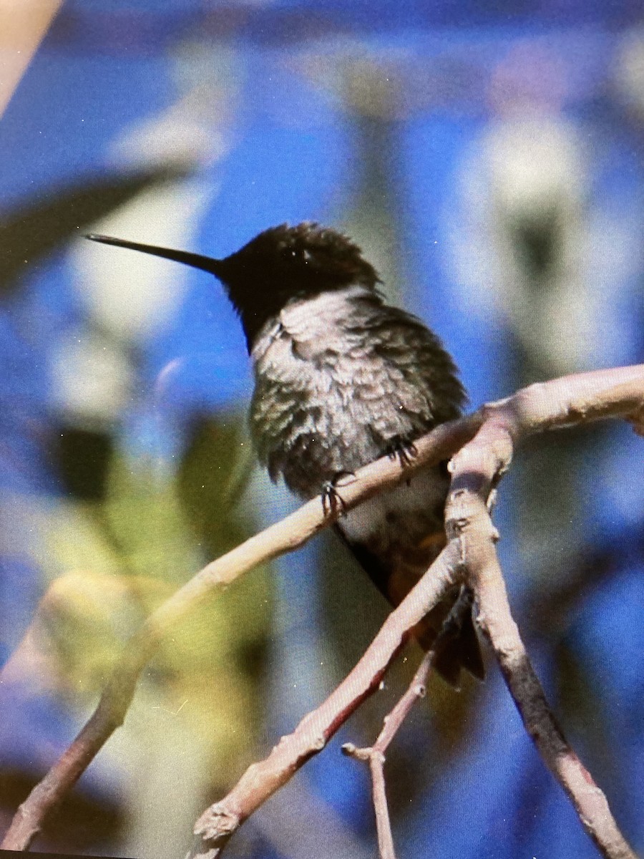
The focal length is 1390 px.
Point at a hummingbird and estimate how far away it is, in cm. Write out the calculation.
Position in the image: (345, 400)
Edge pixels: (262, 232), (476, 675)
Apparent size = √((476 - 262)² + (675 - 232)²) = 492 px
Real size ≈ 6.8 cm
Distance from the camera = focal length · real size / apparent size = 1390 · 6.8 / 492 = 19.2 cm
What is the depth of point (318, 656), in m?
0.190
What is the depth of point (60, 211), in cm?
20.0
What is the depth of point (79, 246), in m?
0.199
